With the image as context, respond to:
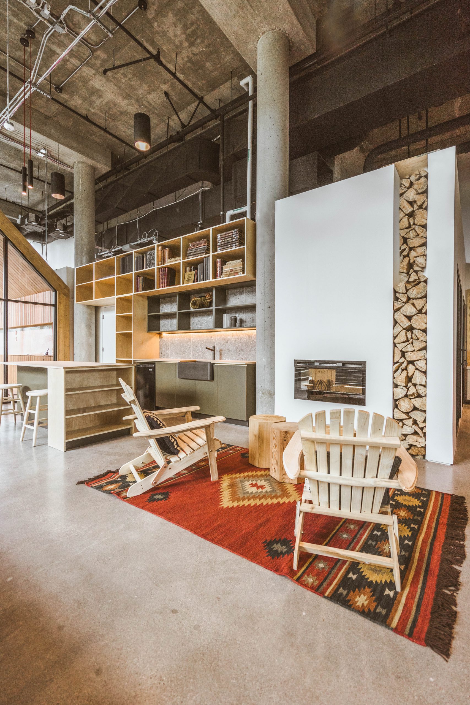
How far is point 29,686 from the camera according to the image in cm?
112

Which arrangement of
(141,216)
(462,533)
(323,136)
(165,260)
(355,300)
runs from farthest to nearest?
(141,216) > (165,260) > (323,136) > (355,300) > (462,533)

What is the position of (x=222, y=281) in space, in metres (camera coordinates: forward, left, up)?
(5.25, 0.21, 1.16)

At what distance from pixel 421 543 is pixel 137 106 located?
24.7 feet

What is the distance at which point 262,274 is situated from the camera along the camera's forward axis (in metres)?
4.54

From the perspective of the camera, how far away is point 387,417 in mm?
1521

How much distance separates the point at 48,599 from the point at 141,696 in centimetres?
71

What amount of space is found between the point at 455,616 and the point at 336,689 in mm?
684

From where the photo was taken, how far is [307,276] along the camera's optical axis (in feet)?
13.4

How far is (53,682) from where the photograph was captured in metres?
1.13

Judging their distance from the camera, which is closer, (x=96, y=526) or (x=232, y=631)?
(x=232, y=631)

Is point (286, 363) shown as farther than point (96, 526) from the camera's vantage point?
Yes

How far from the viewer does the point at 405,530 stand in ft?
6.77

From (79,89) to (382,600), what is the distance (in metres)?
7.75

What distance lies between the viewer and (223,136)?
540 cm

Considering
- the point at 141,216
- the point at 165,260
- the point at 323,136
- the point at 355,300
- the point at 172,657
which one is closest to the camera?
the point at 172,657

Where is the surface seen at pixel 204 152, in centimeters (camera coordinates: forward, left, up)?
(557, 52, 347)

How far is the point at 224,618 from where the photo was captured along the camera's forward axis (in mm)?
1396

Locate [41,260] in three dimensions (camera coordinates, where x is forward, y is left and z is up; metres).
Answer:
(7.44, 4.50, 2.15)

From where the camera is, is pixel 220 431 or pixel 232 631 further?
pixel 220 431

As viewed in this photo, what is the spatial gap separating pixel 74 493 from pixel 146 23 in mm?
5884

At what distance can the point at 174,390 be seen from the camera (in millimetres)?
5785

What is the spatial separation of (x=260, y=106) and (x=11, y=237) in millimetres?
5819
